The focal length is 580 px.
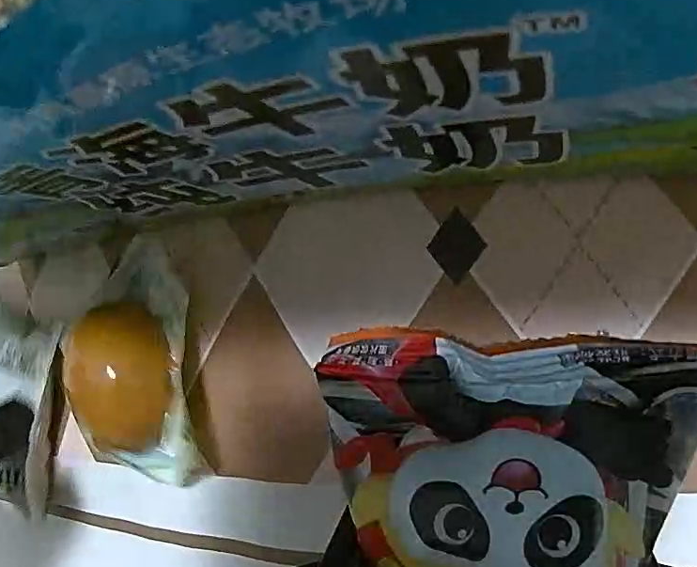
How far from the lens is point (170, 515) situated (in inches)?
7.36

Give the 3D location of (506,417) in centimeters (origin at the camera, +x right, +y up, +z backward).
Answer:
(2.2, -1.9, -7.8)

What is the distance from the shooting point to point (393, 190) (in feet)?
0.527

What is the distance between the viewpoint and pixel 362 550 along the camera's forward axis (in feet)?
0.305

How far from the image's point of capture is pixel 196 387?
0.186 m

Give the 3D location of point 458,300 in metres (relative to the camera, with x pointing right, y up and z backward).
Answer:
(0.029, -0.004, -0.152)

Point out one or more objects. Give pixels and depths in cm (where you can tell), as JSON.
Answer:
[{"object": "cardboard box", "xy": [395, 11]}, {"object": "panda packet", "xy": [521, 509], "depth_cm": 7.8}]

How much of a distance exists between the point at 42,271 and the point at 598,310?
21.9 cm

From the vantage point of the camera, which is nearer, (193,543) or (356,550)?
(356,550)

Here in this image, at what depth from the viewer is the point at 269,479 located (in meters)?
0.171

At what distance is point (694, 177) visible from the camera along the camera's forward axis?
12.8 centimetres

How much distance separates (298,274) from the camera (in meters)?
0.173

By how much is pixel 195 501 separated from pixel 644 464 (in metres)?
0.154

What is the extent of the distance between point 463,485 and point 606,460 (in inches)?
0.85

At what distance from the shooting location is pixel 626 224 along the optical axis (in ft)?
0.444

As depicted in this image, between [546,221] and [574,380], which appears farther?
[546,221]

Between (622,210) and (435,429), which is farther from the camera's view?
(622,210)
